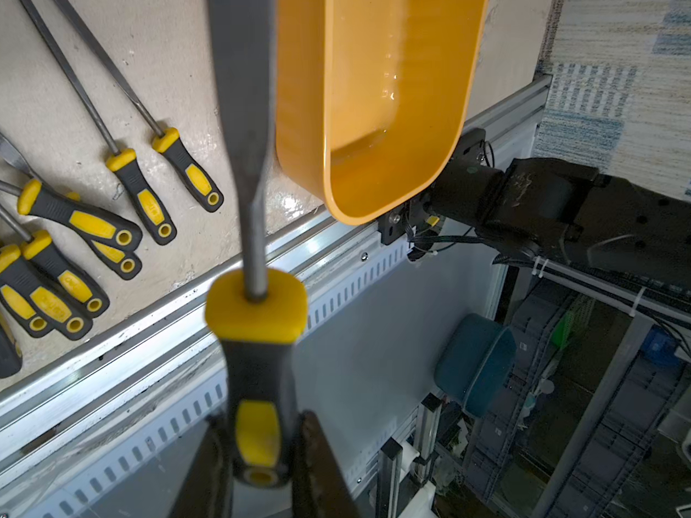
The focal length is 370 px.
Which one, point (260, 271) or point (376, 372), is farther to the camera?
point (376, 372)

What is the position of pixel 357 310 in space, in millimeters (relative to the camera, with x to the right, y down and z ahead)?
(8, 52, 427)

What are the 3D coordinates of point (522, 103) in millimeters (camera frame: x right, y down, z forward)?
(232, -200, 544)

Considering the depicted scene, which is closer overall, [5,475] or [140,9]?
[140,9]

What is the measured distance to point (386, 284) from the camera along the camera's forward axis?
1.490 feet

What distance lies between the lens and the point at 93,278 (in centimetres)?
19.0

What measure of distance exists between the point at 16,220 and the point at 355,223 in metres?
0.194

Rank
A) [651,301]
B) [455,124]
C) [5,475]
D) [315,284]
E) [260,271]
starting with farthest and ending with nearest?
[651,301], [315,284], [455,124], [5,475], [260,271]

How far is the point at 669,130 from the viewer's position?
1.764ft

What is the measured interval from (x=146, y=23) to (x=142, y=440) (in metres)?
0.270

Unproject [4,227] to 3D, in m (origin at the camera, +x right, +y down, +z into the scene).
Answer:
(-0.166, -0.013, 0.150)

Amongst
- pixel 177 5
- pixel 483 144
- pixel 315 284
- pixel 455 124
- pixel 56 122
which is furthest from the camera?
pixel 483 144

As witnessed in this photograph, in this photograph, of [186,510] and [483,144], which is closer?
[186,510]

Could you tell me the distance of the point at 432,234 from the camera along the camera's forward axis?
45.7cm

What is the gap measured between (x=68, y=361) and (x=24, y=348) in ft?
0.089

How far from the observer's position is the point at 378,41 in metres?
0.287

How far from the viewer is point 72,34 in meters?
0.140

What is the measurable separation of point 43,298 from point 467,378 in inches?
24.61

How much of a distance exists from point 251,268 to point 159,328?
22.2 centimetres

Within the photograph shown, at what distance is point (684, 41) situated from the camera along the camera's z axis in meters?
0.488

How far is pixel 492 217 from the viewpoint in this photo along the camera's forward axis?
37.1 centimetres

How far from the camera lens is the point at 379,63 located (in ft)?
0.978

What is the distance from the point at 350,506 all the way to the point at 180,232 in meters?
0.198
